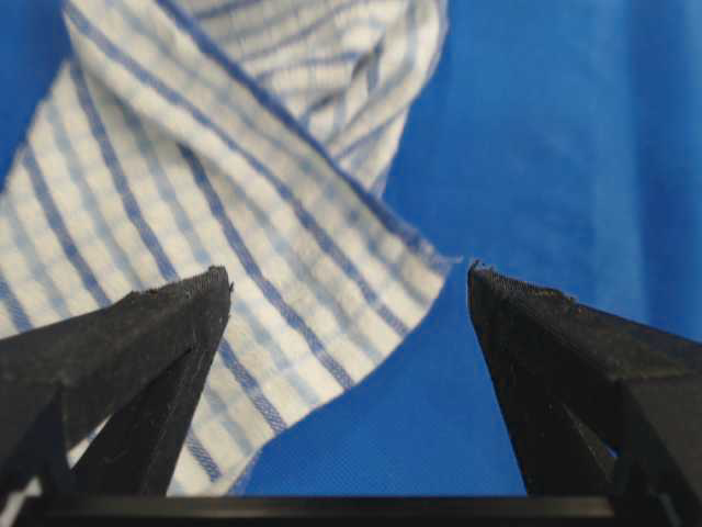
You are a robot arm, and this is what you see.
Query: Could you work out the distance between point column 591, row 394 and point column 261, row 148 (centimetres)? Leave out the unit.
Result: 18.4
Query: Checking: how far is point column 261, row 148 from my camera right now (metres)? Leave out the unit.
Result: 0.259
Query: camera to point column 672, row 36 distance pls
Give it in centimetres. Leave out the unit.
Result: 28.3
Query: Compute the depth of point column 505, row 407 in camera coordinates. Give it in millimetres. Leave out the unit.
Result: 139
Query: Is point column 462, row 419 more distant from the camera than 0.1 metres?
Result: Yes
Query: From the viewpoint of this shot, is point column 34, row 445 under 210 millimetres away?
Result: Yes
